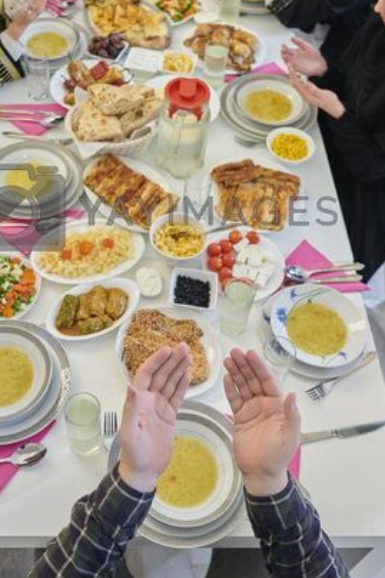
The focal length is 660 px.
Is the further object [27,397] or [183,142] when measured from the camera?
[183,142]

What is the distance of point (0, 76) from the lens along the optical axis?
2083 mm

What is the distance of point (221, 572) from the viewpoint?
64.2 inches

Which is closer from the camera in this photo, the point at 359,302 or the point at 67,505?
the point at 67,505

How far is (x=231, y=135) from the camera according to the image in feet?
6.78

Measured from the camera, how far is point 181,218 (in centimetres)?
181

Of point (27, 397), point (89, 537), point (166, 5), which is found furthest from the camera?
point (166, 5)

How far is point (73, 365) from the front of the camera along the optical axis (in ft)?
5.18

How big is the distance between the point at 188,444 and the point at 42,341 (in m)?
0.41

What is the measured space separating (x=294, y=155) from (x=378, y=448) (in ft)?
2.92

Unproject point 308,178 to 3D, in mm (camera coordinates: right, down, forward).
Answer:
(349, -336, 2002)

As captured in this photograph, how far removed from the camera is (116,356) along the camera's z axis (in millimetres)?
1571

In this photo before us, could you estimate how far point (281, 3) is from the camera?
2389 mm

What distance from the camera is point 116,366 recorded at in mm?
1587

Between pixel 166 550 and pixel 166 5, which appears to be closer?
pixel 166 550

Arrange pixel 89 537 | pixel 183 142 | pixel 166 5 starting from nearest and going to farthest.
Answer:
pixel 89 537 → pixel 183 142 → pixel 166 5

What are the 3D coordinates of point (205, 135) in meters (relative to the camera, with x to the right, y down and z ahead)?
(0.04, -0.45, 1.92)

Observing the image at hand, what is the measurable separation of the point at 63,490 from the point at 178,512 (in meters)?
0.24

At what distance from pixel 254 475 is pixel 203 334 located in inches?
15.6

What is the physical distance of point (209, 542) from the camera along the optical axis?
140 cm

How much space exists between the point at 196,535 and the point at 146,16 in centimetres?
173

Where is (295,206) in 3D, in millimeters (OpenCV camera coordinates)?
(298, -241, 1935)

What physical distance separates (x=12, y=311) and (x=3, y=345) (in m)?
0.10
